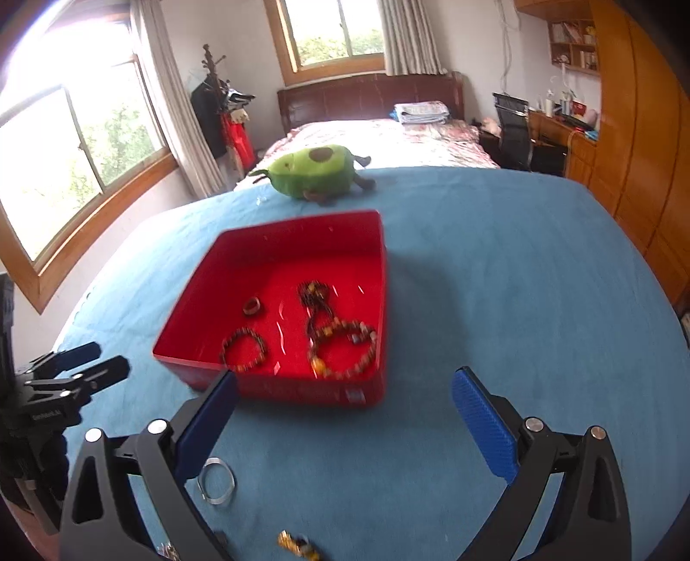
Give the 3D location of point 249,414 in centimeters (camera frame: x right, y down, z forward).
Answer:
(-10.0, 12.7, 24.8)

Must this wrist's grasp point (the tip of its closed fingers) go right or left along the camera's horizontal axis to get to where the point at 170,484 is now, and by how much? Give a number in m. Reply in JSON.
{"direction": "left", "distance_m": 0.043}

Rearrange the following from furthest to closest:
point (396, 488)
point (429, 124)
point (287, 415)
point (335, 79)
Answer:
point (335, 79)
point (429, 124)
point (287, 415)
point (396, 488)

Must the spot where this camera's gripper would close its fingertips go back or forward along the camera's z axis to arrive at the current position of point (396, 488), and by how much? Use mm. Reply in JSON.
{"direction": "forward", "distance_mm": 50}

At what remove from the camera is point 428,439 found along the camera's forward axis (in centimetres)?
20.3

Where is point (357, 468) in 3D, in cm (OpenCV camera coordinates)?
(1.2, 15.3, 19.8)

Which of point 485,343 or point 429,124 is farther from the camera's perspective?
point 429,124

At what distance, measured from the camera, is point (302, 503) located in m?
0.180

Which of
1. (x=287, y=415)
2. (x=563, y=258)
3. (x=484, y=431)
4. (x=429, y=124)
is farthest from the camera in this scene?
(x=429, y=124)

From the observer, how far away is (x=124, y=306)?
431 millimetres

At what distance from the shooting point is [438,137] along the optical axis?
1.733 metres

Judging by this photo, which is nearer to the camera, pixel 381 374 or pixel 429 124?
pixel 381 374

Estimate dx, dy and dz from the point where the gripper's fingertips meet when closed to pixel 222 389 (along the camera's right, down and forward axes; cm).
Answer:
(-4.9, 0.0, -3.8)

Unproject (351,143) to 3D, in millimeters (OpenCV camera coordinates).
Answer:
(56, -1173, 1815)

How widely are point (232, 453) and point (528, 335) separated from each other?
0.344 m

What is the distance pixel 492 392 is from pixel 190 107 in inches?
93.69

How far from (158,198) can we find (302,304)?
1850 mm

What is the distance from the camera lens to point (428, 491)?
17.1 centimetres

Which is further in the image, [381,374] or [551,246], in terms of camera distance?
[551,246]

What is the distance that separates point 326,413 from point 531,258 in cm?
34.8

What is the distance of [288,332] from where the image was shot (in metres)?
0.315

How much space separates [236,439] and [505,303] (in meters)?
0.343

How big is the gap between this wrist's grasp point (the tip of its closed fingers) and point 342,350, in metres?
0.155

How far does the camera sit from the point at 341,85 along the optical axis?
78.08 inches

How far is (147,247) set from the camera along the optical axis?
60.3cm

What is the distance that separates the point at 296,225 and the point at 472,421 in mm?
339

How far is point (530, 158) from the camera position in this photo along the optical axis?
145.2 cm
